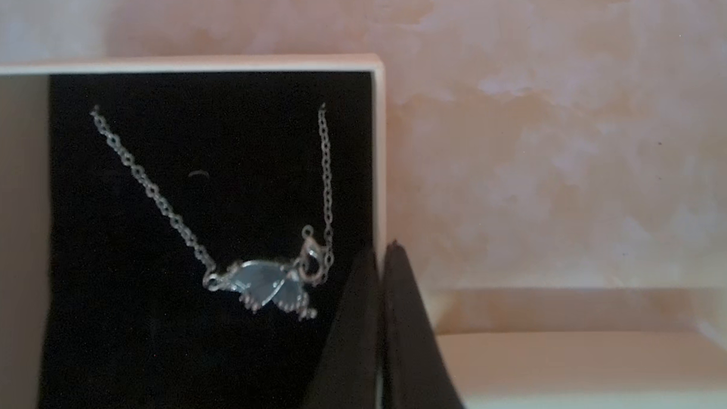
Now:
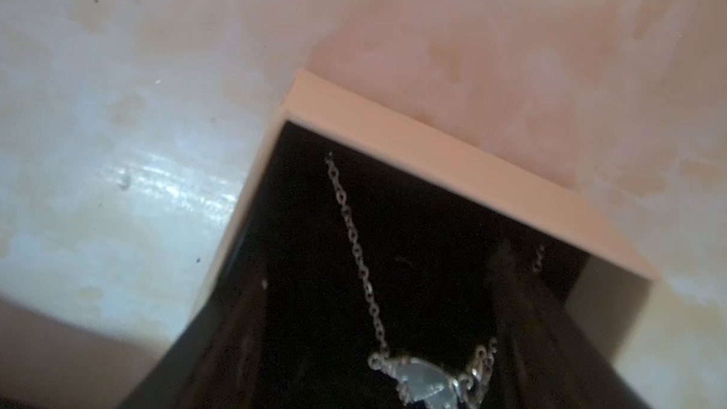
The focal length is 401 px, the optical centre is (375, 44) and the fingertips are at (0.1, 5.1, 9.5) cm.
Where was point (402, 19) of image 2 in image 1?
out of view
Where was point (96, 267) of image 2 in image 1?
out of view
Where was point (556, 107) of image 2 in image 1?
out of view
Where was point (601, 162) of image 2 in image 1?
[368, 8]
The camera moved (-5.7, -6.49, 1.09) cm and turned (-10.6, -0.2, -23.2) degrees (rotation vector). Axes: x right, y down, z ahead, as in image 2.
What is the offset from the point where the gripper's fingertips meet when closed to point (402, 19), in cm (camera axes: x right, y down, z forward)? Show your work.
In image 1: out of view, so can't triangulate
Estimated depth ≈ 10.5 cm
Right of the camera = (x - centre x) * depth / focal length = (402 - 375) * 10.5 / 401 = 0.7 cm
Down from the camera = (y - centre y) * depth / focal length = (19 - 44) * 10.5 / 401 = -0.7 cm
Offset = (right, down, depth) - fingertips = (0.7, -0.7, 10.5) - (0.1, 5.1, 9.5) = (0.6, -5.8, 1.0) cm
Would the fingertips close on that exact spot? no
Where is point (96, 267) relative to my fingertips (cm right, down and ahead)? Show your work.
In image 1: out of view, so can't triangulate
Estimated depth ≈ 10.8 cm
Right of the camera ≈ -7.5 cm
Down from the camera ≈ 5.6 cm
Offset = (right, down, depth) - fingertips = (-7.5, 5.6, 10.8) - (0.1, 5.1, 9.5) = (-7.6, 0.5, 1.3) cm
Would the fingertips close on that exact spot? no
